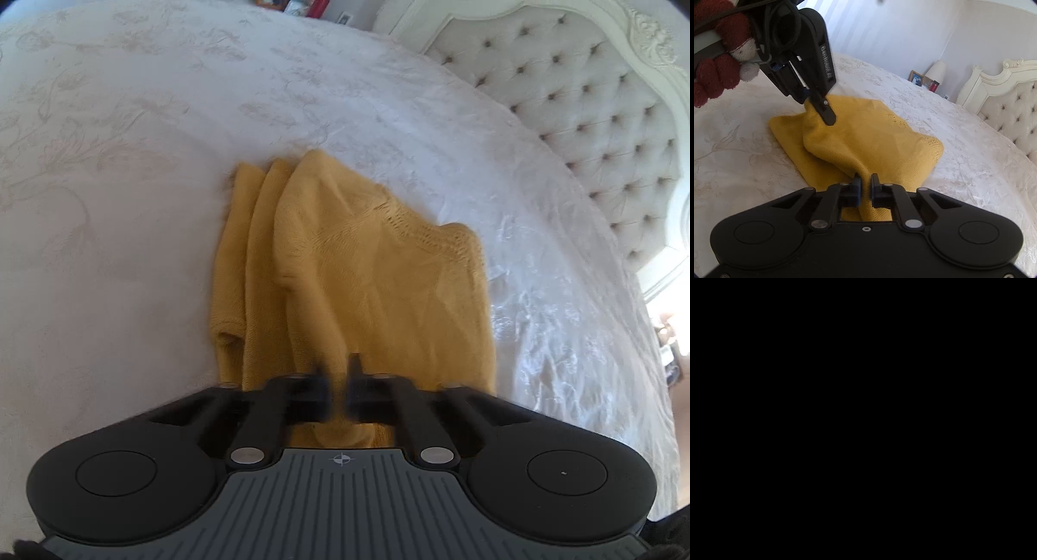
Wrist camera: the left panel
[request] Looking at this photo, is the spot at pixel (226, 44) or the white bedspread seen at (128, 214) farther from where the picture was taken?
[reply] It's the spot at pixel (226, 44).
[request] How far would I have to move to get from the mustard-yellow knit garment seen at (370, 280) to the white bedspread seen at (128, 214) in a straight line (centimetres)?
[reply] Approximately 15.0cm.
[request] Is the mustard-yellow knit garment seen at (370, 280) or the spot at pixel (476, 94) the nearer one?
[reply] The mustard-yellow knit garment seen at (370, 280).
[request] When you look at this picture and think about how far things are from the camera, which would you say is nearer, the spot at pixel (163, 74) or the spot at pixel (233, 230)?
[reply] The spot at pixel (233, 230), I think.
